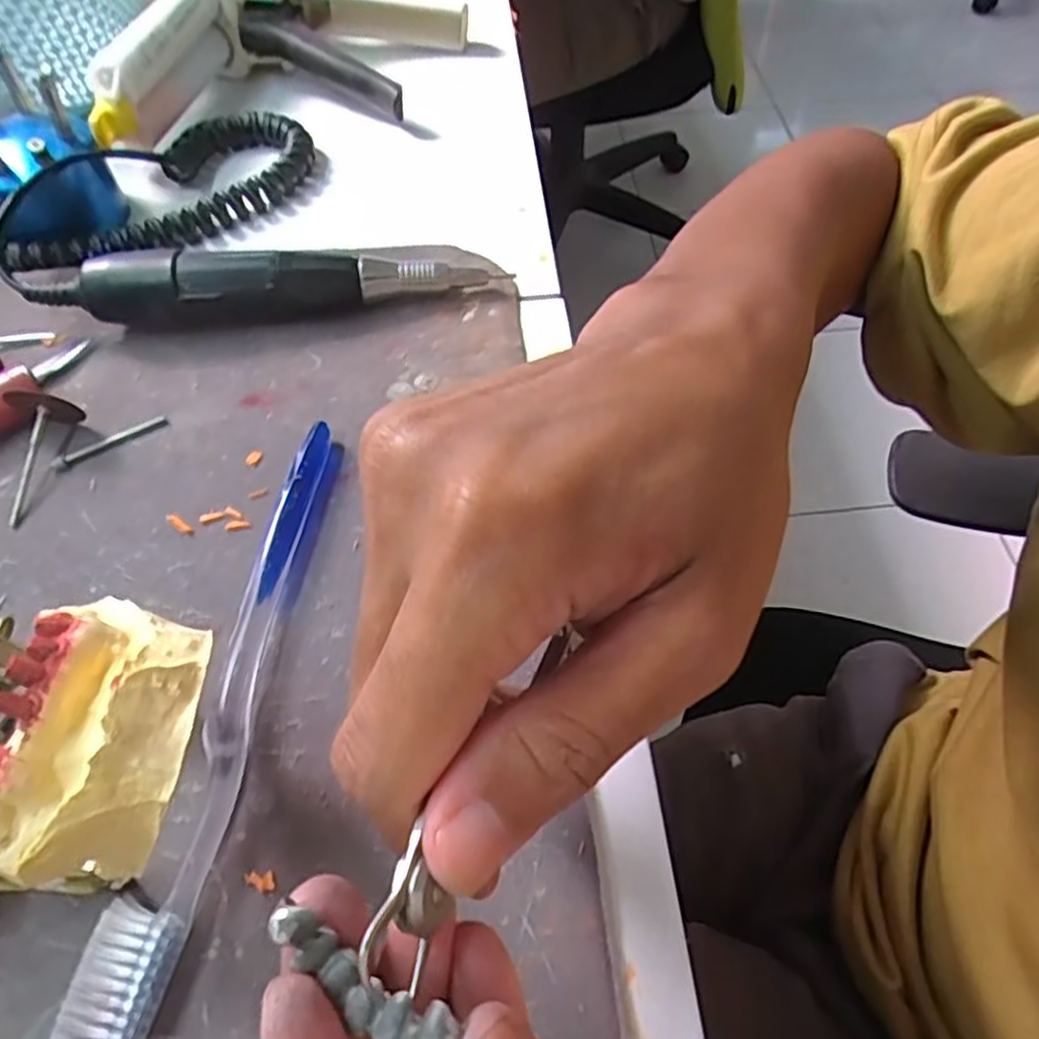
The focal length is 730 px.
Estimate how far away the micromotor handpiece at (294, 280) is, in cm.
29.4
